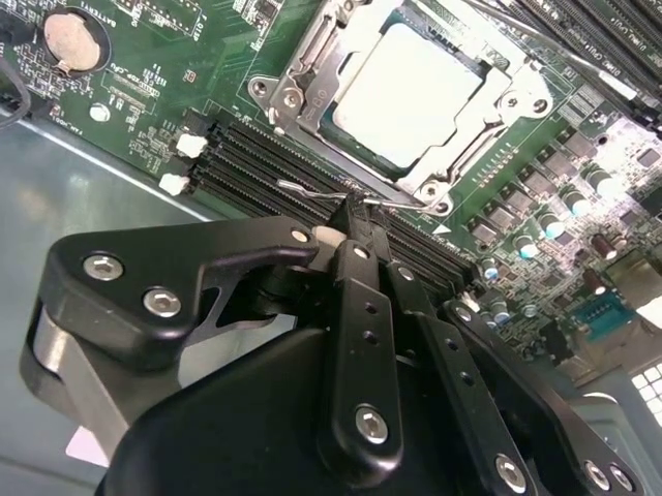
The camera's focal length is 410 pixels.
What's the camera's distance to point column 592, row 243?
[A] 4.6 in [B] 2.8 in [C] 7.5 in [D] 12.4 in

[C]

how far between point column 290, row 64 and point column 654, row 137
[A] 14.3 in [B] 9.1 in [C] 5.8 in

[C]

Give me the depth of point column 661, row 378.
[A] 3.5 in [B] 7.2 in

[B]

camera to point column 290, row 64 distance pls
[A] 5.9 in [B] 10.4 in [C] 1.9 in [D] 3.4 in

[A]

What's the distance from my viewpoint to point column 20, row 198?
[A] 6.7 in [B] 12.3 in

[A]

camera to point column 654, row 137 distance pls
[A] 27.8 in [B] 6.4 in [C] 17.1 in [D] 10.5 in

[B]

